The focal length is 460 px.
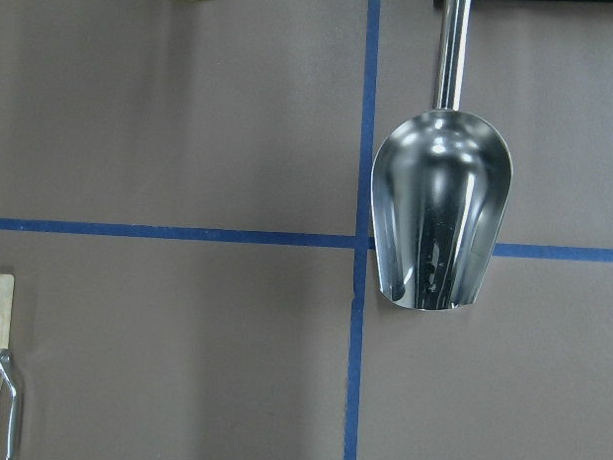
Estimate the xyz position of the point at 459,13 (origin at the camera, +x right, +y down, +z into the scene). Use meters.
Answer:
(0.107, -0.151, 0.318)

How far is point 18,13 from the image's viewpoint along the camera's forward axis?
40.5cm

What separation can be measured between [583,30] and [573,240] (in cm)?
16.8

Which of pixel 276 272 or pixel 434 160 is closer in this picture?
pixel 434 160

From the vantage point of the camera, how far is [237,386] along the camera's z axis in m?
0.36

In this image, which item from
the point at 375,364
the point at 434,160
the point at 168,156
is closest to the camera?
the point at 434,160

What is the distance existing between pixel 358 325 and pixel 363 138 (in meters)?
0.15

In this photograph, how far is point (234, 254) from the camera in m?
0.37

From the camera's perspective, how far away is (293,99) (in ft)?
1.24

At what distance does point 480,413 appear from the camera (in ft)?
1.14

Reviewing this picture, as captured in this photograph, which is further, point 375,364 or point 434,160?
point 375,364

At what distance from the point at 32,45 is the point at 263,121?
0.725 feet

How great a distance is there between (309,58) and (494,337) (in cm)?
26.7

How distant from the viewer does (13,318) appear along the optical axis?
385 millimetres

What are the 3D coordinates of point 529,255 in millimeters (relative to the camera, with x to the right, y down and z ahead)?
(172, 19, 353)

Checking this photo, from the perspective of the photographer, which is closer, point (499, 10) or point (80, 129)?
point (499, 10)

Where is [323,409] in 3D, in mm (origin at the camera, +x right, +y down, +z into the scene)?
(13, 140, 358)

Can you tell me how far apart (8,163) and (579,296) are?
0.48 metres

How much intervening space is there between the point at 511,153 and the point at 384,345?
181 millimetres

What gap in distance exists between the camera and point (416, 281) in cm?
34.2

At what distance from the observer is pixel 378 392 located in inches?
13.99

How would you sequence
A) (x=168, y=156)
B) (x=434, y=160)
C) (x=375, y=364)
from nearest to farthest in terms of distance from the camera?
(x=434, y=160)
(x=375, y=364)
(x=168, y=156)

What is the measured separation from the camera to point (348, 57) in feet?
1.24
